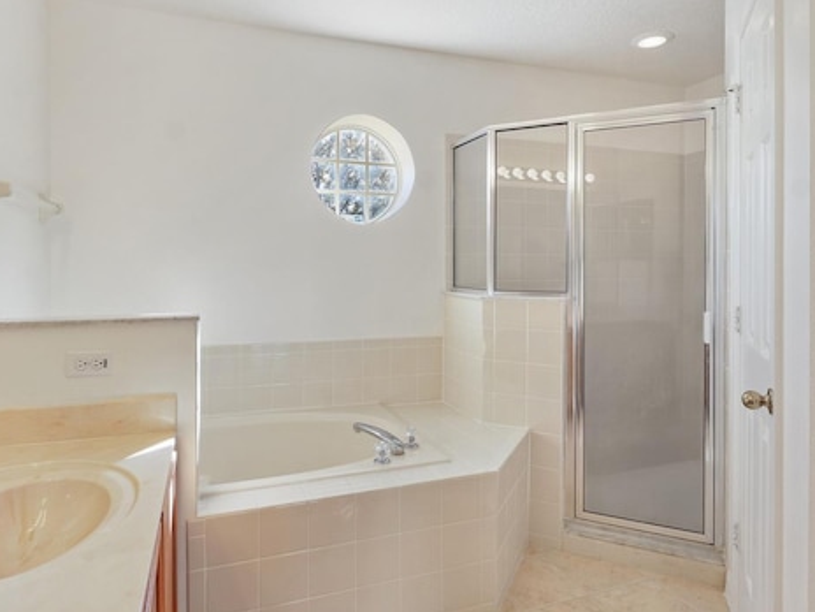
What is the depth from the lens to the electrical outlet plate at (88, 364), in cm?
142.8
